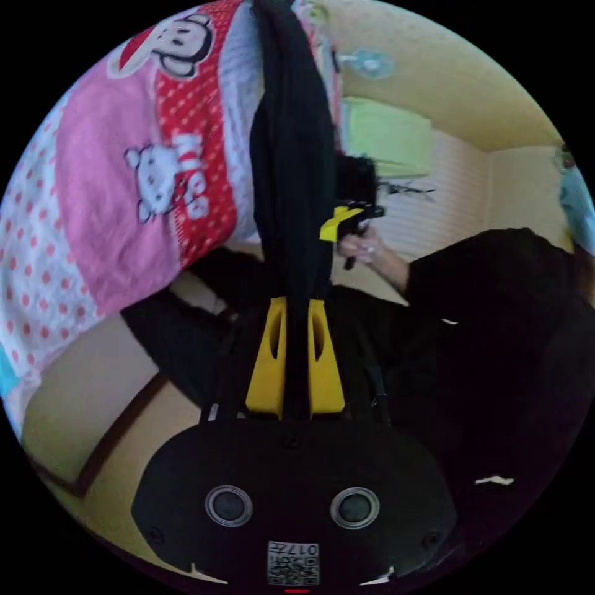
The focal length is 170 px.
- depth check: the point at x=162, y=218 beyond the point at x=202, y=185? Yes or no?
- no
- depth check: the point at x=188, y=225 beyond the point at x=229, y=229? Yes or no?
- no
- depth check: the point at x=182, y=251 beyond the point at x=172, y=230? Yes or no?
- yes
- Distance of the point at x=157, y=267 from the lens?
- 0.169 m
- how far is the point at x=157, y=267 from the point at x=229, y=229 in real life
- 0.129 m
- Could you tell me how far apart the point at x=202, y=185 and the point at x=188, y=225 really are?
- 0.059 m
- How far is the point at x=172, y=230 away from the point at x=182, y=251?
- 0.034 m
